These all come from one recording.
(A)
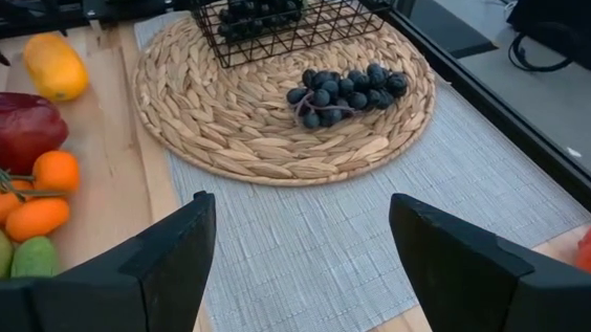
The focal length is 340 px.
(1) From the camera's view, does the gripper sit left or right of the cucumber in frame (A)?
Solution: right
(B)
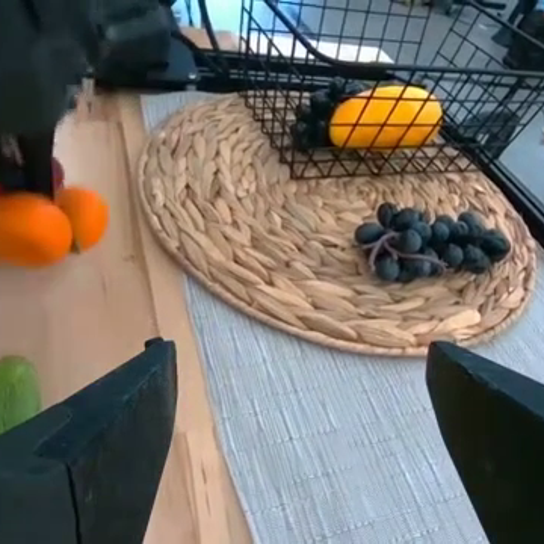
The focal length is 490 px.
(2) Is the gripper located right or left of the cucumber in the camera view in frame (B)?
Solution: right
